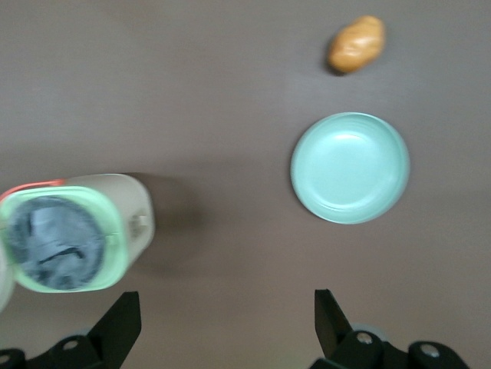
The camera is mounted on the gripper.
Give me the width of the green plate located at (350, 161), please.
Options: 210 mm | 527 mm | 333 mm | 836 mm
210 mm
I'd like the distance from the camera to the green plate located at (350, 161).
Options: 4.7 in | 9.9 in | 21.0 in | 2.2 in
21.0 in
